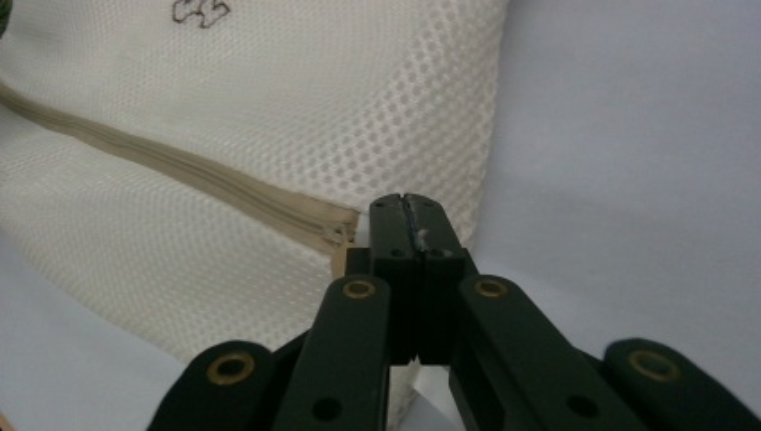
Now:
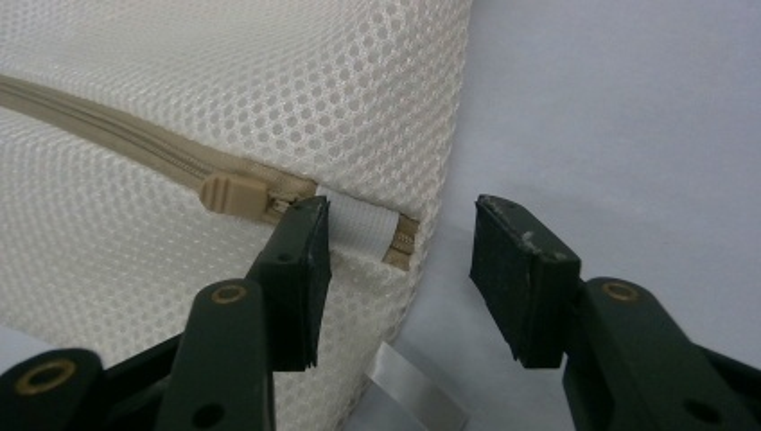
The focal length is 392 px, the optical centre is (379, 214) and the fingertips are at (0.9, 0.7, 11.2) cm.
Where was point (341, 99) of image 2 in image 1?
[379, 137]
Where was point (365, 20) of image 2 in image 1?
[397, 68]
